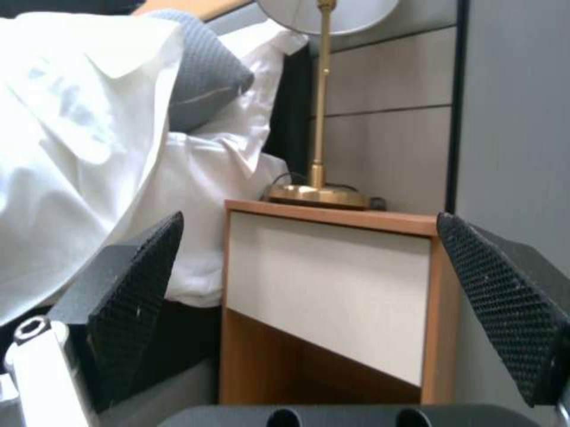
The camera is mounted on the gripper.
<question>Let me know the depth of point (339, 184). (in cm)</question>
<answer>~77.2 cm</answer>
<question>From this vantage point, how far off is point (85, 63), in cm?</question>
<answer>~30.4 cm</answer>
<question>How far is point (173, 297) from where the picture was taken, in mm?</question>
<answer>~527 mm</answer>
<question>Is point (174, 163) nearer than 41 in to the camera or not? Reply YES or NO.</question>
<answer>YES</answer>
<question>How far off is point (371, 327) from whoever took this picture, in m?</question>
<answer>~0.397 m</answer>
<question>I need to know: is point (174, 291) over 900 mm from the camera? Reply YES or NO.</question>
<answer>NO</answer>
